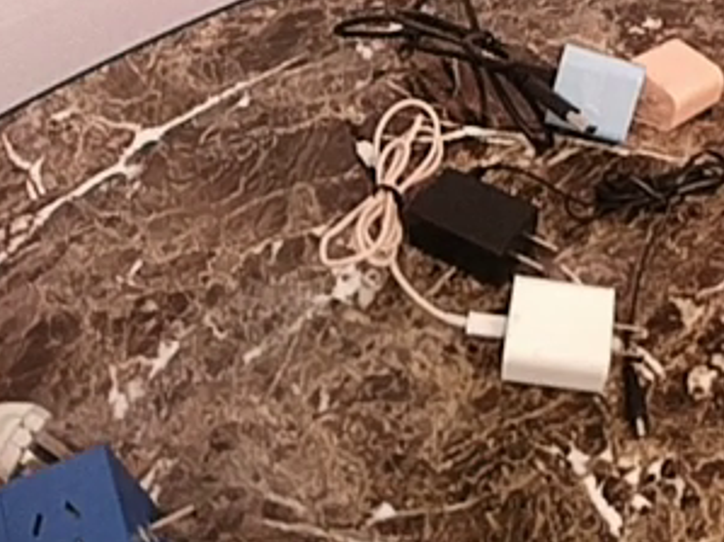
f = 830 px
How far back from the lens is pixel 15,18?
About 48.4 cm.

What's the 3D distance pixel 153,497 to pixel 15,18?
About 32.8 cm, straight-line.

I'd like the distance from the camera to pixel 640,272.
The depth is 35.9 cm.

